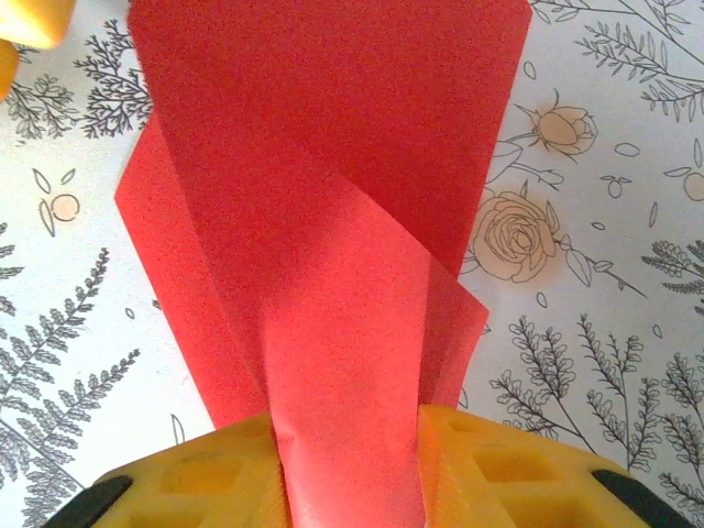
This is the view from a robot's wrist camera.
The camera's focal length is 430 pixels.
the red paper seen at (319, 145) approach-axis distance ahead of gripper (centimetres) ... 4
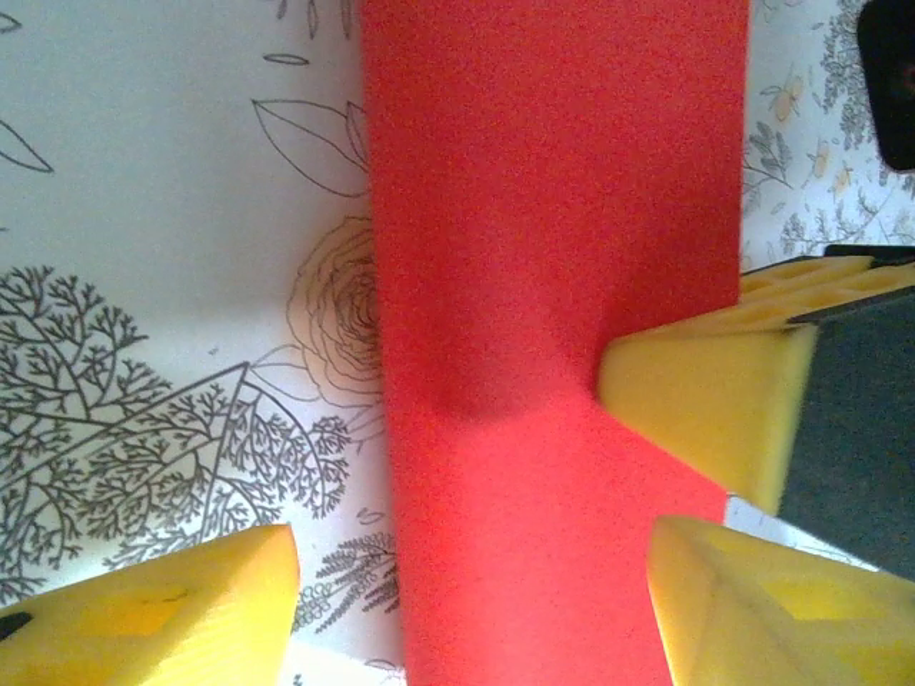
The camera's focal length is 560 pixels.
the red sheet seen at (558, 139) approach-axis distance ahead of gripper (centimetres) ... 4
